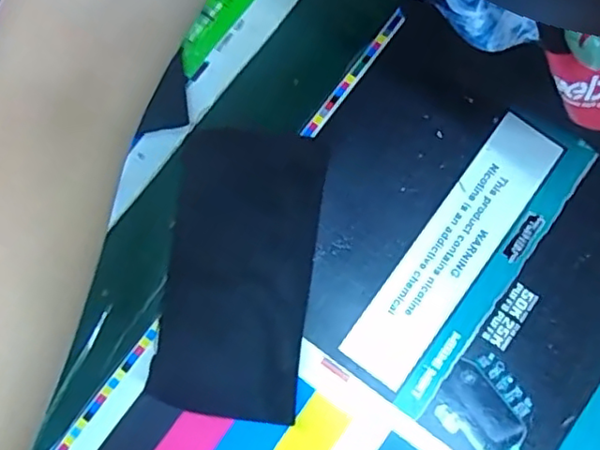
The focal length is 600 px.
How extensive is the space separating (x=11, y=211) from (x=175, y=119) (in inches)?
5.79

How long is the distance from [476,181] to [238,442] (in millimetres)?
208

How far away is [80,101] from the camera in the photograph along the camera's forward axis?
0.265m

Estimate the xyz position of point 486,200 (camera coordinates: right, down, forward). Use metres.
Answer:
(0.113, -0.015, 0.366)

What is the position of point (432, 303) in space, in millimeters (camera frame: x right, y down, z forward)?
(79, 46, 357)

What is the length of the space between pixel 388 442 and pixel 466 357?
6.7 cm

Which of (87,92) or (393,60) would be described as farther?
(393,60)

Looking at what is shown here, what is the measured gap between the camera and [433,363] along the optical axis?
0.351 m

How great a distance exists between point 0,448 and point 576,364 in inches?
11.98

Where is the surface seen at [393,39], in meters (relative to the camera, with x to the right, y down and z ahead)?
(0.060, -0.118, 0.385)

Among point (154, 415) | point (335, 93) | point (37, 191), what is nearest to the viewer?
point (37, 191)

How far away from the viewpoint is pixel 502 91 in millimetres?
373

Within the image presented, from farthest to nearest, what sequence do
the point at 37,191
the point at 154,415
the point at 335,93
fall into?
the point at 335,93, the point at 154,415, the point at 37,191

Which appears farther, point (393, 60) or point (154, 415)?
point (393, 60)

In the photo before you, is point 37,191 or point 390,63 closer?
point 37,191

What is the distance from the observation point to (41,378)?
10.94 inches

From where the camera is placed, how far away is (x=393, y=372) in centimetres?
35.1

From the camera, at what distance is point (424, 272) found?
360 millimetres

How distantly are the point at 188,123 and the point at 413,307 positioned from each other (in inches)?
7.05

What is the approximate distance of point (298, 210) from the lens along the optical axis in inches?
14.47

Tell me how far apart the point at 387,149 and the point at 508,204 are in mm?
80

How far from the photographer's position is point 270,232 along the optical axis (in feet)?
1.200

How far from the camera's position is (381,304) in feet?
1.172
